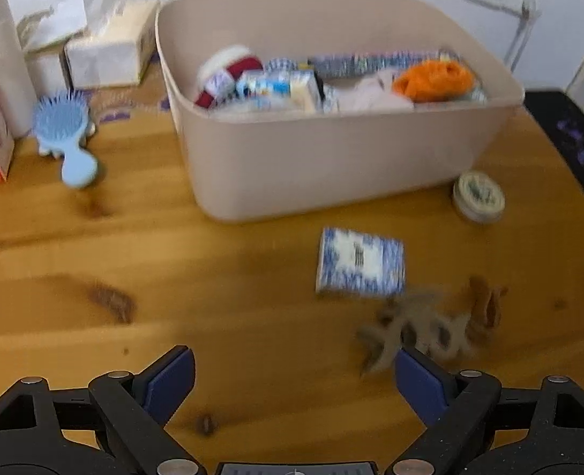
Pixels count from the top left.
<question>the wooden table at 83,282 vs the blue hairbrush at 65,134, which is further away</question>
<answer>the blue hairbrush</answer>
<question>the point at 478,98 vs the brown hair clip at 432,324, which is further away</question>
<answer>the point at 478,98</answer>
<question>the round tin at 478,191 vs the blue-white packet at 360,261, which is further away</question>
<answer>the round tin</answer>
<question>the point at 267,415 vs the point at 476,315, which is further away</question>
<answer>the point at 476,315</answer>
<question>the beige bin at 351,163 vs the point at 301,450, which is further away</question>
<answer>the beige bin at 351,163</answer>
